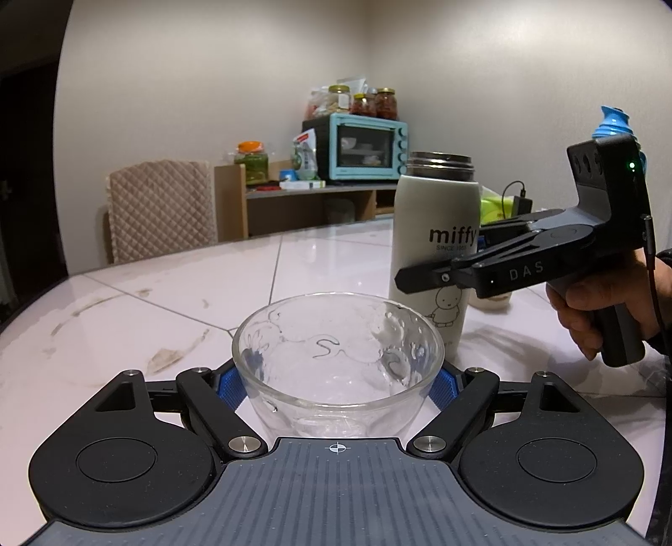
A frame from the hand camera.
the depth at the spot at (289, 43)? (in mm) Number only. 1201
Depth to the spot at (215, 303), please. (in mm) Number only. 354
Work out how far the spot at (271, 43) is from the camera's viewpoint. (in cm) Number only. 115.7
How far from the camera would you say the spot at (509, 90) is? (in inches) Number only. 36.2
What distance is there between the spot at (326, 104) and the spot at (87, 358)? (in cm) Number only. 133.1
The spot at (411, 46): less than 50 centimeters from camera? no
